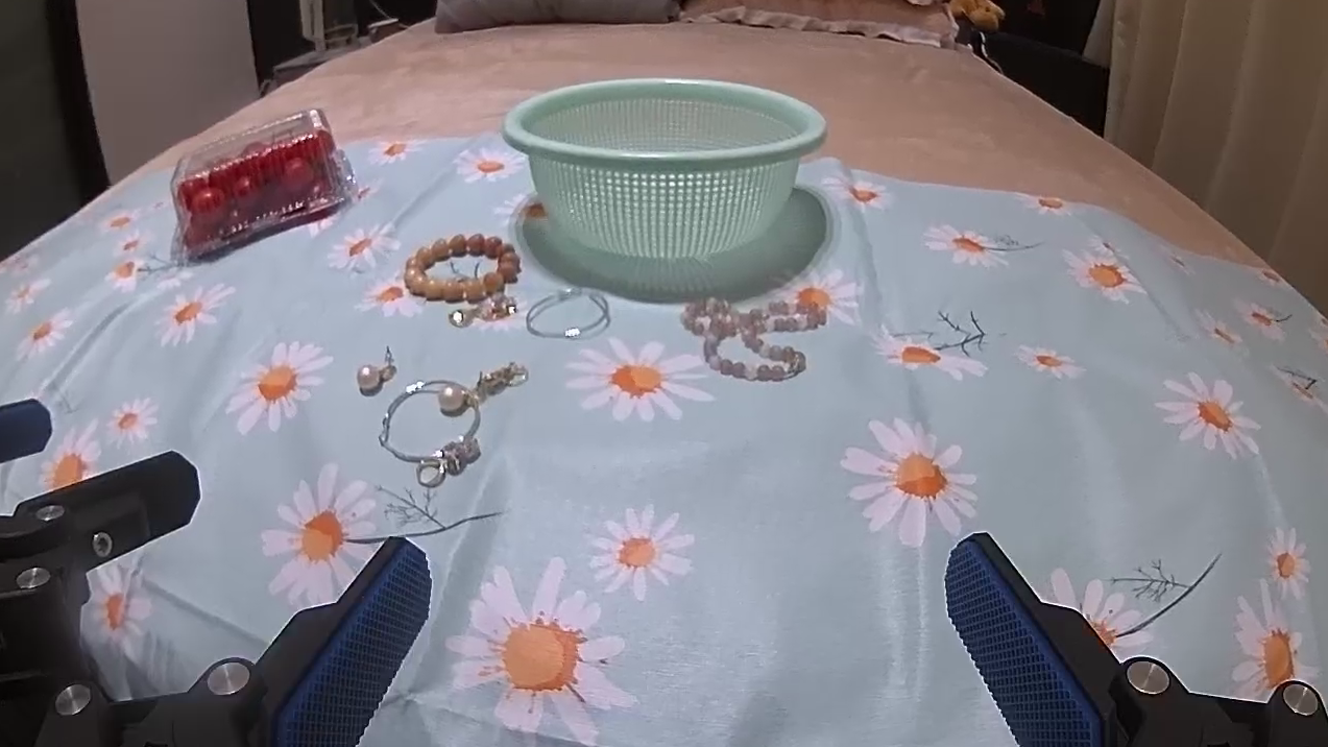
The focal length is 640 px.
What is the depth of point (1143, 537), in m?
0.210
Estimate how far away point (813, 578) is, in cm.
21.5
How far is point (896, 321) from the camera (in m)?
0.349
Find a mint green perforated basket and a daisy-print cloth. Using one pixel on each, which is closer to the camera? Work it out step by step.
Mint green perforated basket: at (637, 165), depth ≈ 31.5 cm
Daisy-print cloth: at (690, 682), depth ≈ 19.0 cm
Depths: 19.0 < 31.5
Closer: daisy-print cloth
